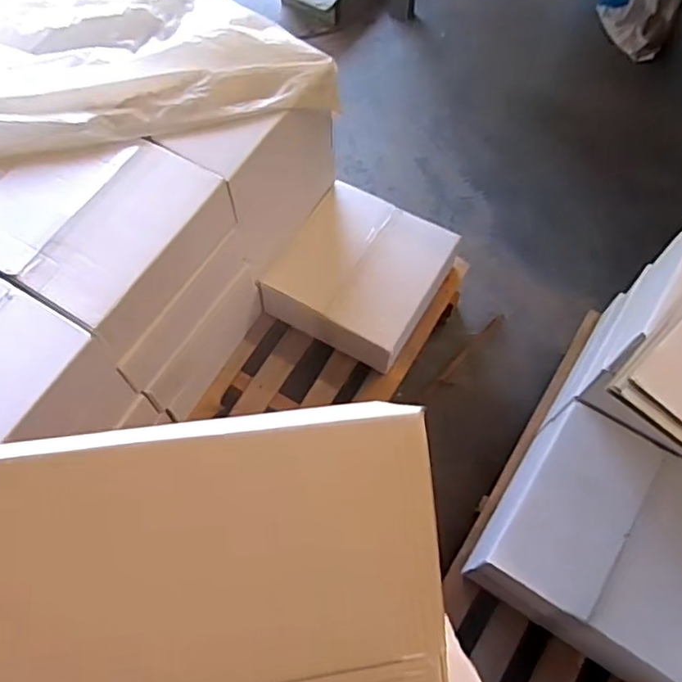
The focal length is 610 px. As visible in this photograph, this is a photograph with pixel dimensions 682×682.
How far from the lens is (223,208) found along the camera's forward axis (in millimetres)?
1020

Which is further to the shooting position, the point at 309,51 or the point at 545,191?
the point at 545,191

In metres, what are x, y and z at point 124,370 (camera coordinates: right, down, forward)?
(-0.361, 0.050, 0.990)

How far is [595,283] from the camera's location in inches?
60.55

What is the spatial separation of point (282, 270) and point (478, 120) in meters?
0.91

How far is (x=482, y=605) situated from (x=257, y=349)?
688 mm

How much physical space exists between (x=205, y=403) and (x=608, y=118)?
1.53 metres

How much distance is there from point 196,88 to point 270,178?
7.52 inches

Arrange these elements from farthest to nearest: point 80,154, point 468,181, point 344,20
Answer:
point 344,20
point 468,181
point 80,154

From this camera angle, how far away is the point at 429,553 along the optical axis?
389mm

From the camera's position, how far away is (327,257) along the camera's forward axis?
1336 millimetres

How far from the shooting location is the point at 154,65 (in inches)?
40.68

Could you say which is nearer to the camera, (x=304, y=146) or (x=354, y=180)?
(x=304, y=146)

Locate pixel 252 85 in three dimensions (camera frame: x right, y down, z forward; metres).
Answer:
(-0.152, -0.429, 1.049)

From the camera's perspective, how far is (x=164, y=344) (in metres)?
1.06

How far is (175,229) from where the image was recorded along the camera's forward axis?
0.96m

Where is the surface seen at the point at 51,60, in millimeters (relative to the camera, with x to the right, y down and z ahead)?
(-505, -485, 1058)

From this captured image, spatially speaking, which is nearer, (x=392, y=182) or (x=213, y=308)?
(x=213, y=308)

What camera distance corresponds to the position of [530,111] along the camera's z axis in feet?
6.32

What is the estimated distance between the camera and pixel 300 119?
42.70 inches

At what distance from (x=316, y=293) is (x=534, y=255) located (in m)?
0.62

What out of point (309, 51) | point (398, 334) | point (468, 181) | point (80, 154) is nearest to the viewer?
point (80, 154)

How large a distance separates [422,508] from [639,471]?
2.368 ft
